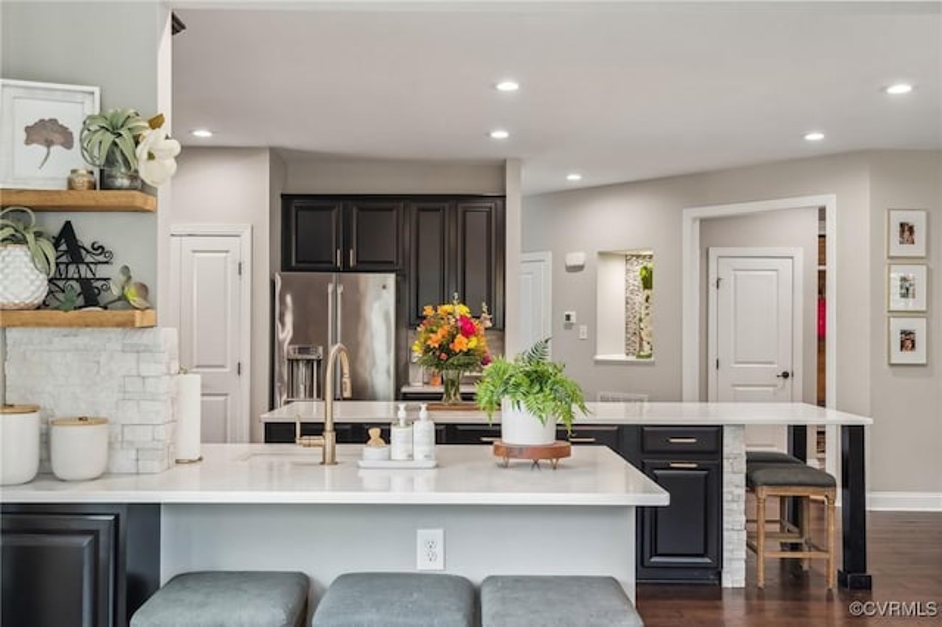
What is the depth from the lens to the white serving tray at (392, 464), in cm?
265.8
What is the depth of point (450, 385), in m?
4.44
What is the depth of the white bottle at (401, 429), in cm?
269.9
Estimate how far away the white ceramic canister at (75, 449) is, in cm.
245.7
